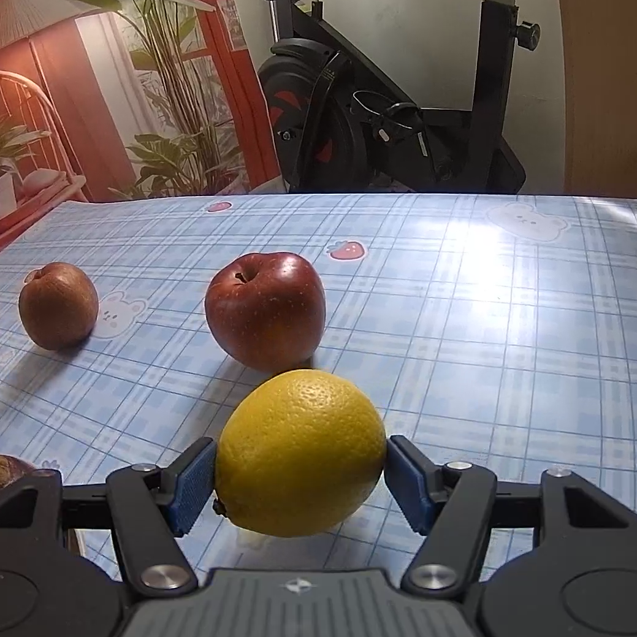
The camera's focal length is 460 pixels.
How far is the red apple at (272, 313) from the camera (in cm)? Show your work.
True span ≈ 6.4 cm
Edges: (205, 313), (325, 313)
Span in the image = 325 − 205 = 120 px
Distance from the camera = focal length × true span ÷ span in the image = 460 × 6.4 ÷ 120 = 24.5 cm
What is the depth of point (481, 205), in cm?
35.2
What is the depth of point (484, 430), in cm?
19.9
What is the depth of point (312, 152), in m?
1.253
